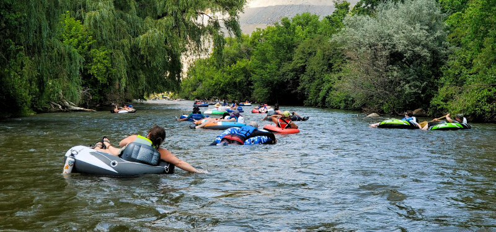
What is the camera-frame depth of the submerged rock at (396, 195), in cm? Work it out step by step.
Opposite edges: (387, 193), (406, 197)
Physical span across the view ≈ 28.3 cm
Apparent span = √((406 - 387)² + (197 - 193)²) = 19 px
Focal length ≈ 430 px
Depth = focal length × physical span / apparent span = 430 × 28.3 / 19 = 640.5 cm
